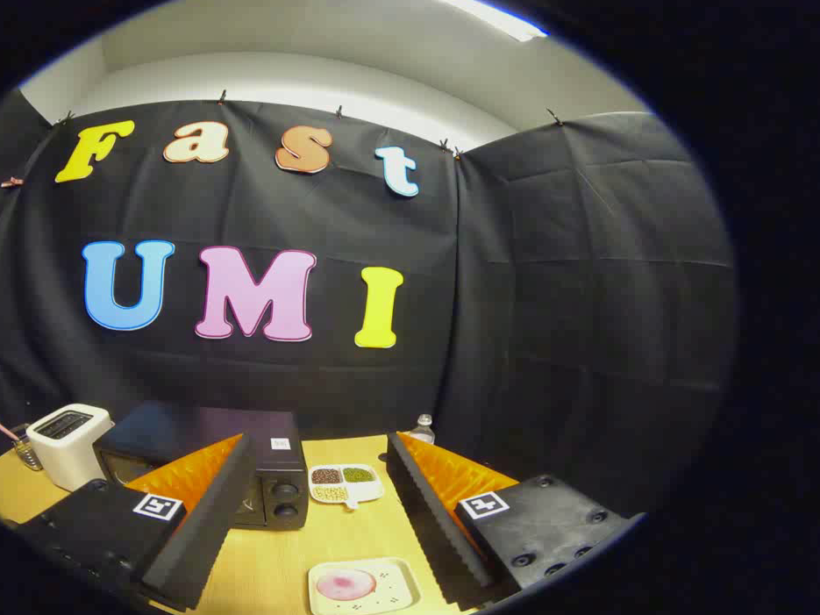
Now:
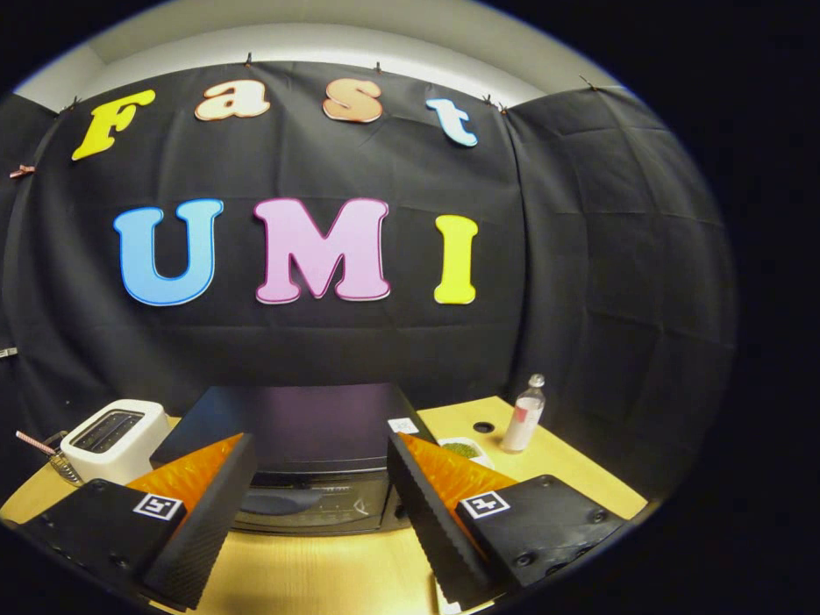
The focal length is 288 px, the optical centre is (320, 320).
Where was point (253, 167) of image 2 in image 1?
[204, 213]
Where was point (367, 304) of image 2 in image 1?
[291, 345]
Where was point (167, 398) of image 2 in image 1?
[112, 407]
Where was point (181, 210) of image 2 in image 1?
[139, 248]
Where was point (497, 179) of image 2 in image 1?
[433, 229]
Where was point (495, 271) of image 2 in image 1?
[418, 318]
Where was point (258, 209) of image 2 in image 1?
[203, 254]
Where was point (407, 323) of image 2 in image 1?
[328, 362]
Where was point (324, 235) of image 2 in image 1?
[257, 282]
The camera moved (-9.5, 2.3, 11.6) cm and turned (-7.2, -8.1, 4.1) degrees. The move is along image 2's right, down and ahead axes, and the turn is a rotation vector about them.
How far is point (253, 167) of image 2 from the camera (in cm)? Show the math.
Same point in image 1: (204, 213)
Lens distortion: too large to triangulate
Estimated depth ~ 67.1 cm
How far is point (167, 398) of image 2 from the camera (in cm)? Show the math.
Same point in image 1: (112, 407)
Lens distortion: too large to triangulate
Estimated depth ~ 71.4 cm
